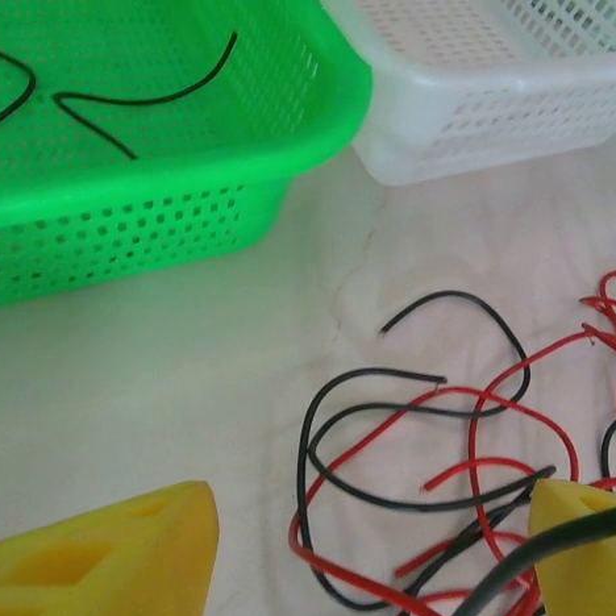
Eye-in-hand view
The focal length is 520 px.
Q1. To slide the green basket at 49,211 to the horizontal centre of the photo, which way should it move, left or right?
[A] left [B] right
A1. [B] right

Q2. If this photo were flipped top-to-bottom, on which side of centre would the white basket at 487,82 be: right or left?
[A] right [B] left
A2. [A] right

